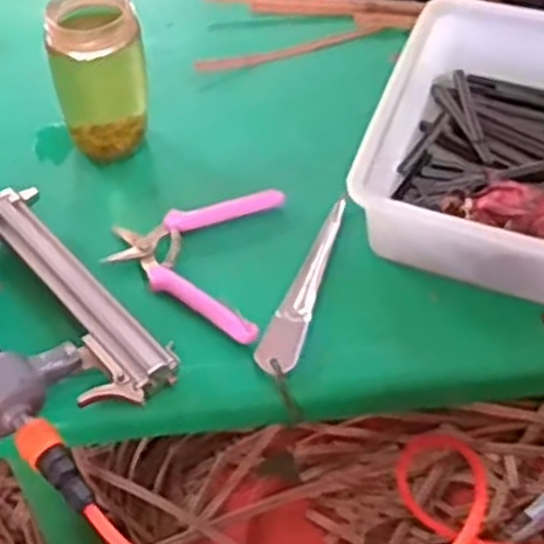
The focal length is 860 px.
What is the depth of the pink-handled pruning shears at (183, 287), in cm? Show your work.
Edges: (106, 260), (284, 195)
Real size across the view ≈ 15.1 cm
Apparent size = √((284 − 106)² + (260 − 195)²) = 189 px
Distance = focal length × real size / apparent size = 860 × 15.1 / 189 = 68.7 cm
